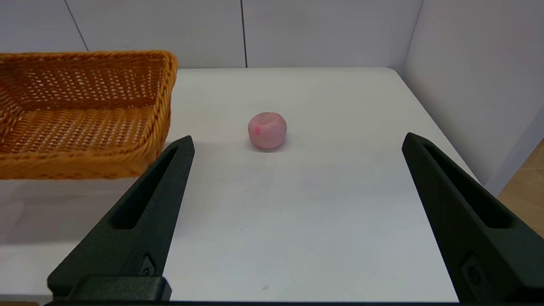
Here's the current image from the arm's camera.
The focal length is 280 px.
From where this photo was taken, how far away is the basket?
41.0 centimeters
Measure the width of the peach from the image.
5.8 centimeters
How far off is the peach from whoever took this picture?
40.1 centimeters
Compute the norm of the vector from the basket at (x=80, y=123) to the peach at (x=267, y=130).
28.1 centimeters
